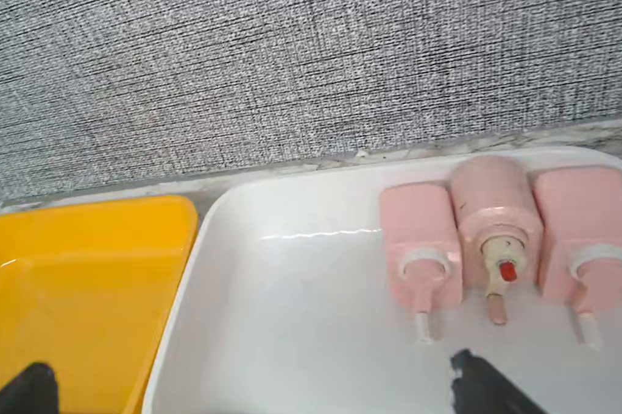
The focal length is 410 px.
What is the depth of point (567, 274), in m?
0.29
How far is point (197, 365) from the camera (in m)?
0.34
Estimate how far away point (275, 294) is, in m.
0.41
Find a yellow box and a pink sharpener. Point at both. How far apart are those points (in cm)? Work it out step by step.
Yellow box: at (55, 284), depth ≈ 52.2 cm
Pink sharpener: at (424, 266), depth ≈ 29.9 cm
Difference across the image ≈ 38.6 cm
Depth difference = 52.2 - 29.9 = 22.3 cm
Distance = √(difference across the image² + depth difference²) = √(38.6² + 22.3²) = 44.6 cm
